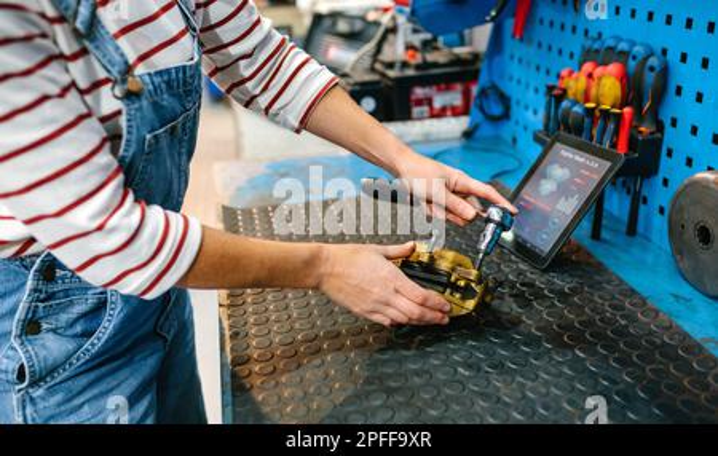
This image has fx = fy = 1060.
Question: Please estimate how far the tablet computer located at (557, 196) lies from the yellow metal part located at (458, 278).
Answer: ~0.25 meters

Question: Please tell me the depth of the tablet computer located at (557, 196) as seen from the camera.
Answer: Estimated at 1.53 meters.

